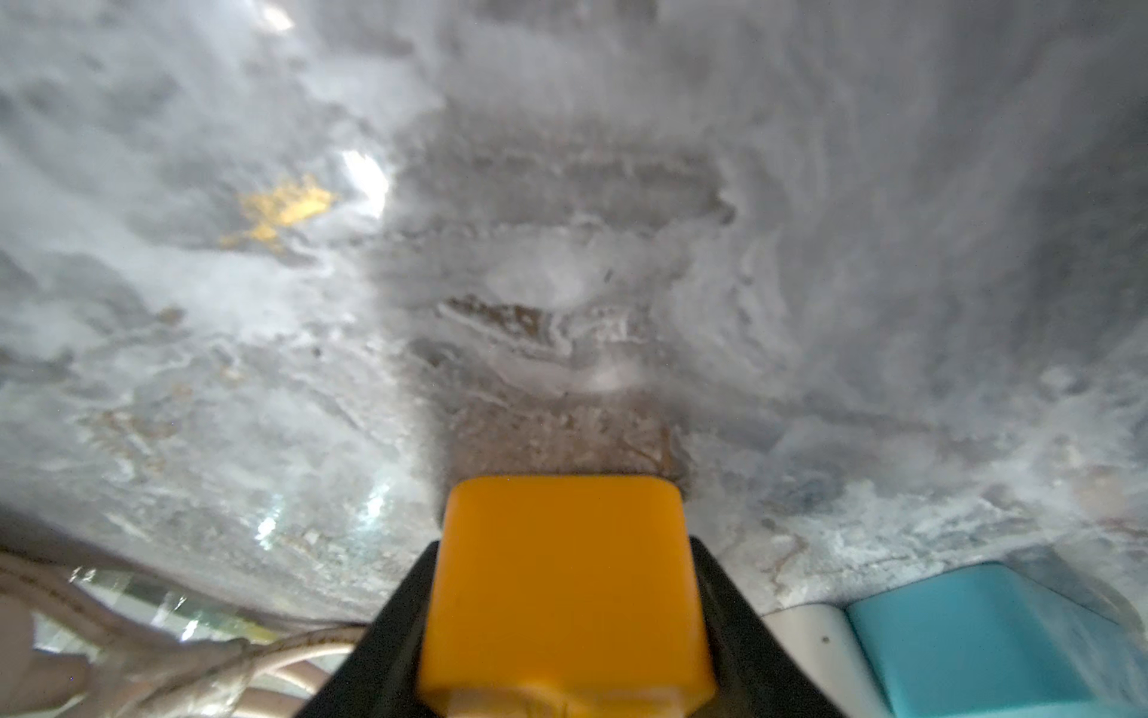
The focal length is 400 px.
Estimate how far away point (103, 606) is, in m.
0.108
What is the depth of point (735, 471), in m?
0.083
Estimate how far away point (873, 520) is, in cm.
10.0
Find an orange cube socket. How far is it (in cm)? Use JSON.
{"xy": [568, 629], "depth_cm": 6.4}
